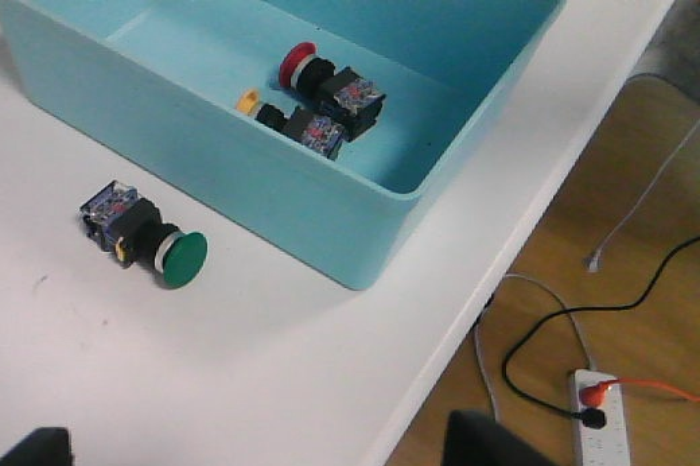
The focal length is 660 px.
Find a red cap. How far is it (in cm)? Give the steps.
Pixel: (303, 50)
Edges: (280, 81), (309, 42)
Span in the image = sqrt((309 - 280)**2 + (81 - 42)**2) = 49 px
True span ~ 3.5 cm
Distance from the camera = focal length * true span / span in the image = 660 * 3.5 / 49 = 47.1 cm
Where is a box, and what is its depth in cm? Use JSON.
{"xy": [148, 74], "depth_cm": 37.9}
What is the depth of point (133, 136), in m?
0.443
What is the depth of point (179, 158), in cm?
42.8
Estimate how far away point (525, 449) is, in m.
0.096
